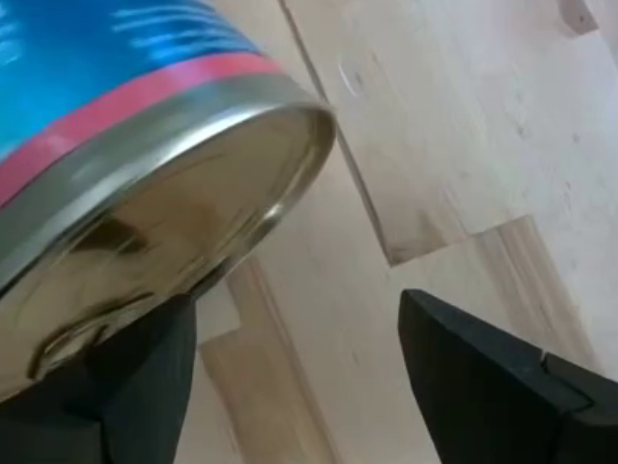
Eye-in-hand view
The depth of point (617, 235) exceeds that of point (247, 104) by 3.3 inches.
The range from the camera to point (586, 347) is 5.7 inches.
Relative to the camera, point (162, 319) sits at a depth of 3.5 inches.
The depth of point (615, 249) is 5.9 inches.
The z-distance from the camera to point (394, 104) is 5.8 inches.
The direct distance between point (247, 104) and point (617, 235) works out to 5.1 inches.
Point (449, 93) appears at a camera distance of 5.9 inches.
Straight-line distance, point (394, 104) to point (449, 93): 0.7 inches.
